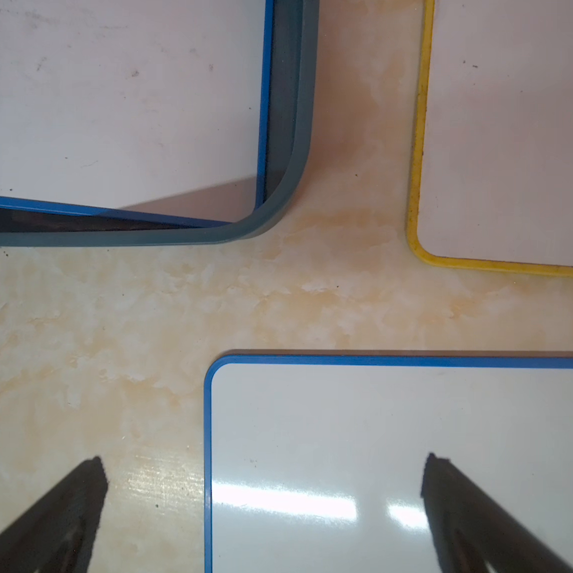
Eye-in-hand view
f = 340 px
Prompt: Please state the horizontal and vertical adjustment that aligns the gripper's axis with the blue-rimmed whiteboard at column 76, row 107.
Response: Left: 14.6 centimetres, up: 9.3 centimetres.

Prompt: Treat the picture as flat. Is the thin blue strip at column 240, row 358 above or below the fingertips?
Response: Above.

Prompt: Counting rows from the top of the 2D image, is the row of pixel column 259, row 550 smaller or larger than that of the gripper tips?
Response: Larger.

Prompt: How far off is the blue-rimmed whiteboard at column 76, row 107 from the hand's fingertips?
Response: Approximately 29.2 centimetres.

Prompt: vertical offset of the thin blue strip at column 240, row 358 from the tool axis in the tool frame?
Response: Down: 5.9 centimetres.

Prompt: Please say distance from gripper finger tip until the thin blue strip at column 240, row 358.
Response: Approximately 14.7 centimetres.

